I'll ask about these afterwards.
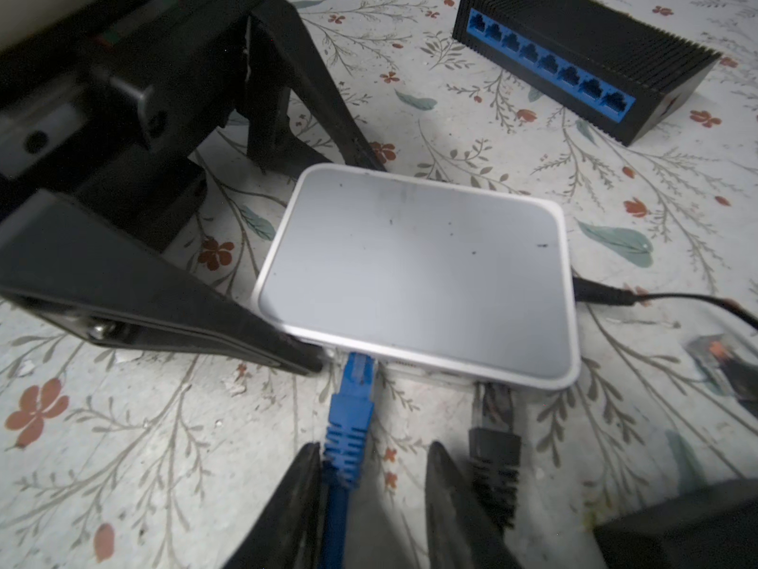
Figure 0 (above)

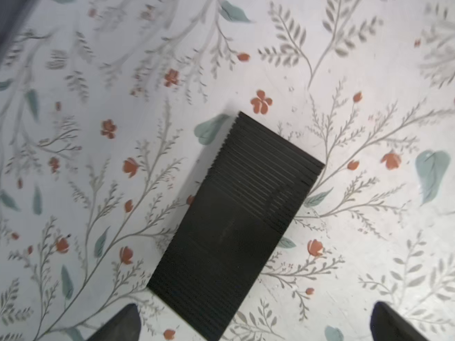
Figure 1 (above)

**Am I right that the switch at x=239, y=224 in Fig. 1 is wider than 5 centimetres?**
yes

